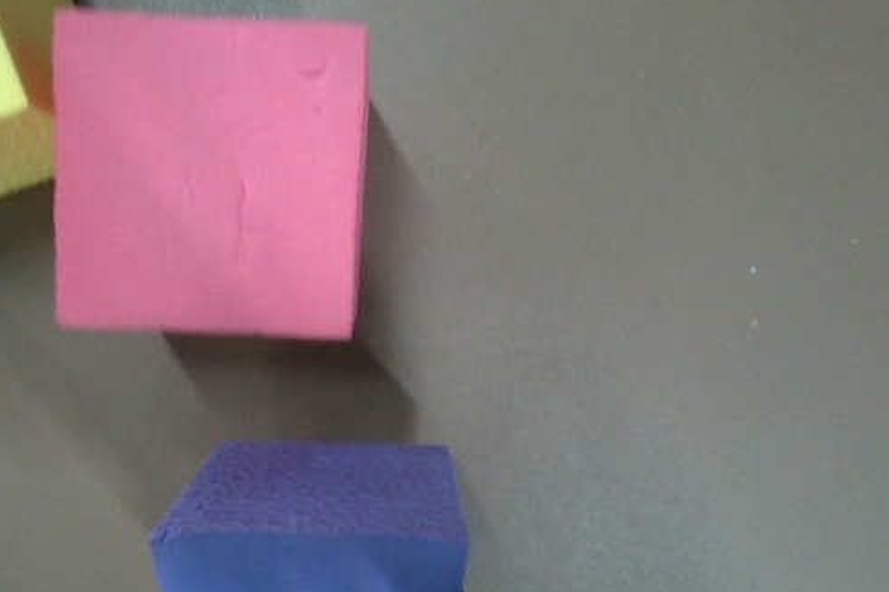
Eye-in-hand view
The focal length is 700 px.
check: width of the pink block < 10 centimetres?
=> yes
